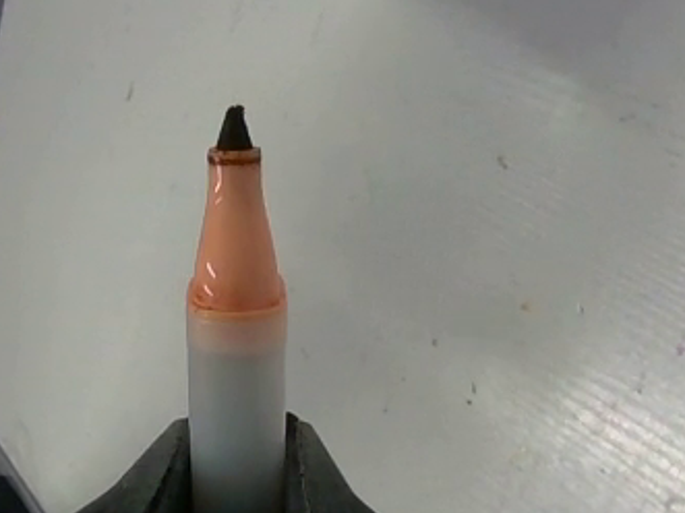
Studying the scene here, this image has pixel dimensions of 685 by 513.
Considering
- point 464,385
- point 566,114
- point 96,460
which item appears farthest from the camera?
point 96,460

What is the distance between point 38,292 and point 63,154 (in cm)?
10.5

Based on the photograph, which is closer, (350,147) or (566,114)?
(566,114)

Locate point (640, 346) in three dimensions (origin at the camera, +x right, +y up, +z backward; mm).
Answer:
(99, -30, -278)

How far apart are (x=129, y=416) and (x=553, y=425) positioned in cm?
29.2

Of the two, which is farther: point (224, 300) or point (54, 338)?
point (54, 338)

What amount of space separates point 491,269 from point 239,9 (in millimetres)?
212

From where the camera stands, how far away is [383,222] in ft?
1.180

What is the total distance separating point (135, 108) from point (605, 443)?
34.9 centimetres

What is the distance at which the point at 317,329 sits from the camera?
384mm

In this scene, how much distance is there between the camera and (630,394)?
0.916ft

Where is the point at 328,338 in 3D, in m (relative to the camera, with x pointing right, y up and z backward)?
(-0.007, -0.038, -0.379)

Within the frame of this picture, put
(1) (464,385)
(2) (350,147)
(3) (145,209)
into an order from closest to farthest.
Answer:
(1) (464,385), (2) (350,147), (3) (145,209)

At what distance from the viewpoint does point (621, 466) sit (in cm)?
28.0

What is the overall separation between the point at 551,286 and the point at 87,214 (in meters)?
0.347

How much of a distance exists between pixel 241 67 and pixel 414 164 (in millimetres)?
134

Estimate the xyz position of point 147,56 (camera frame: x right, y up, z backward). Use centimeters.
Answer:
(-11.8, 12.1, -49.9)

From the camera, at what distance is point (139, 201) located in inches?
19.61

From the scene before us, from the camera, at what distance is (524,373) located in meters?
0.308

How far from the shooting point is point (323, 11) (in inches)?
15.50

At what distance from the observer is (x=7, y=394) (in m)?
0.625

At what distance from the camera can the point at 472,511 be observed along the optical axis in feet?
1.046
